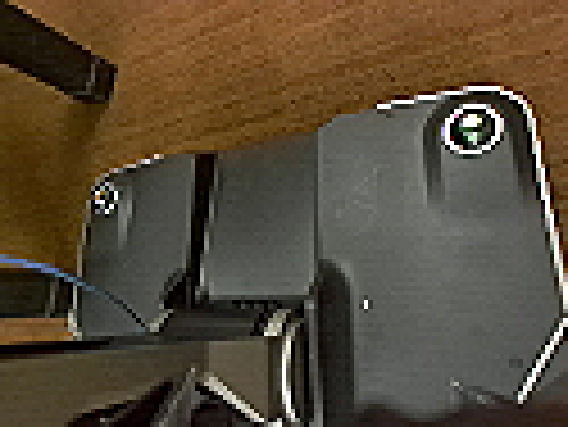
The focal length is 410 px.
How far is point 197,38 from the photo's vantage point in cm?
82.7

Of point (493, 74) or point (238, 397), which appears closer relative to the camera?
point (238, 397)

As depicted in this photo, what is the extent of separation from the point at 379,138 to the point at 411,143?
36 mm

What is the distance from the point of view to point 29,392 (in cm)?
19.2

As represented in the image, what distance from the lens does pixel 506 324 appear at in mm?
401

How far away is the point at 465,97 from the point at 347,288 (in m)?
0.243

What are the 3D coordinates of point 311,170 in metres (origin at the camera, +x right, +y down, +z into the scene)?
(0.037, -0.060, 0.567)

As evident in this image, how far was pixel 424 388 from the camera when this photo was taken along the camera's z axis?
415 millimetres

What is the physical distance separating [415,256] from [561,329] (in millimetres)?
137

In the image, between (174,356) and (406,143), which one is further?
(406,143)

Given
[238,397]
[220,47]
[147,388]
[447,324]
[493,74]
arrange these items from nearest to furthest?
[147,388], [238,397], [447,324], [493,74], [220,47]

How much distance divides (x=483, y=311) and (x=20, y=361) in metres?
0.391

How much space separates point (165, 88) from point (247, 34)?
0.201 m

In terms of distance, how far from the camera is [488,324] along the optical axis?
408 mm

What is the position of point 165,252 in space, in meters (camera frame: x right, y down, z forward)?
(-0.171, 0.056, 0.586)

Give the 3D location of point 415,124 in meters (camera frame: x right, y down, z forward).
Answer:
(0.148, -0.100, 0.473)

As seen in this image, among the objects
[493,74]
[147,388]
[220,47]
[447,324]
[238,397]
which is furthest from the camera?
[220,47]

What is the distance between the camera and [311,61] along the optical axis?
70.2 cm

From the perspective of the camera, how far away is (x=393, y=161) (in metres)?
0.474

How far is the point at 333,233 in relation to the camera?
18.88 inches

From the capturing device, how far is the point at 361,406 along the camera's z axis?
1.370 feet

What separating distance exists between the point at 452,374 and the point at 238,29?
0.680 m
